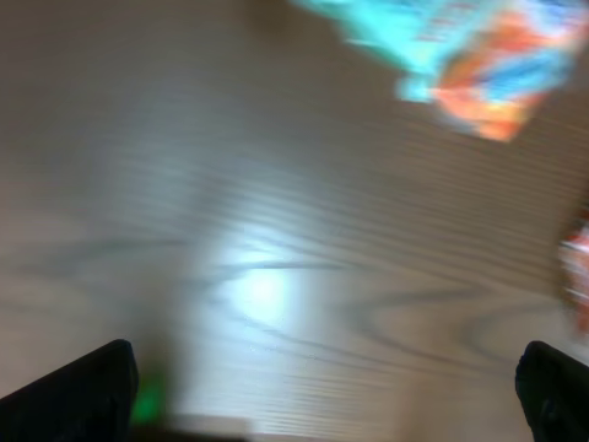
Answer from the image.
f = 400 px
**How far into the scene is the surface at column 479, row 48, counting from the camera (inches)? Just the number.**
7.8

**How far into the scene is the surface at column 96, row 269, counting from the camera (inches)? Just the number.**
10.3

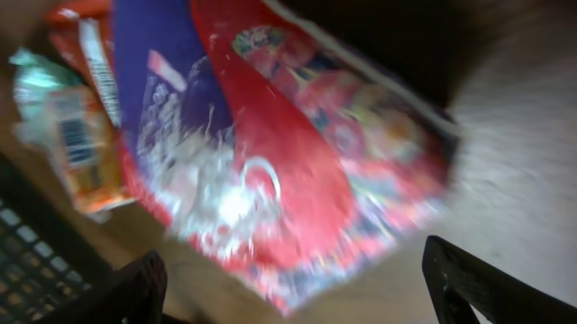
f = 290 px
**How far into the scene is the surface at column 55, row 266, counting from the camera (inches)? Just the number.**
19.3

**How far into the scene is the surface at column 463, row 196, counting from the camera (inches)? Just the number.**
4.8

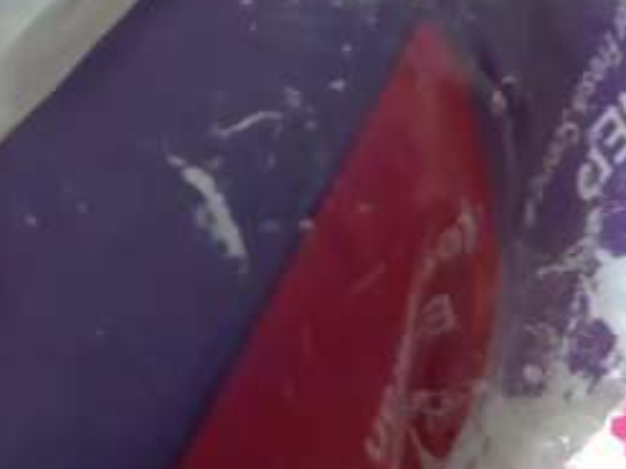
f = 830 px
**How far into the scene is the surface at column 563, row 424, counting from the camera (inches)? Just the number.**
4.4

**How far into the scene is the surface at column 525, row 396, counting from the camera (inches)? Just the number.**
4.3

